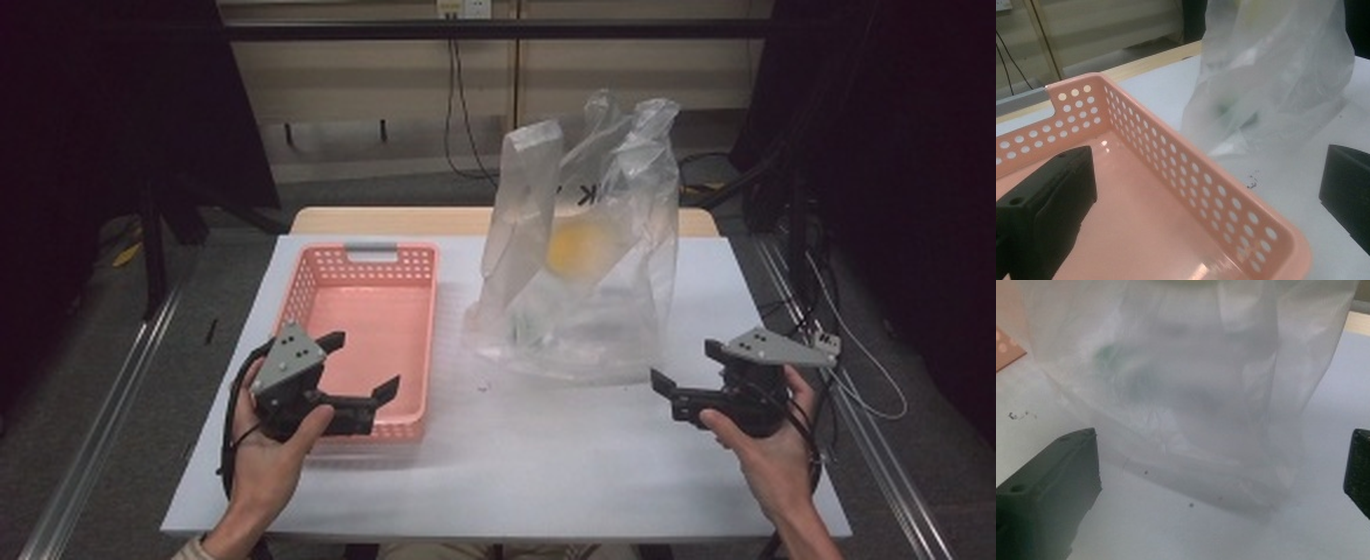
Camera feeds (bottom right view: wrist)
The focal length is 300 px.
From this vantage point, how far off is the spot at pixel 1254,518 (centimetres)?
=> Around 20.2 cm.
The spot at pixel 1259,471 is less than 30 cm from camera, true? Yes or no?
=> Yes
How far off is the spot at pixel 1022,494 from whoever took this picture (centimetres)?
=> Estimated at 6.2 cm.
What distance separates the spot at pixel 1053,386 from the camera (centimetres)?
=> Looks like 31.5 cm.
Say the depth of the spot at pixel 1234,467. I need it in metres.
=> The depth is 0.231 m.
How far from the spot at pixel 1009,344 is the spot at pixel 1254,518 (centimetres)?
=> Straight line: 32.1 cm.
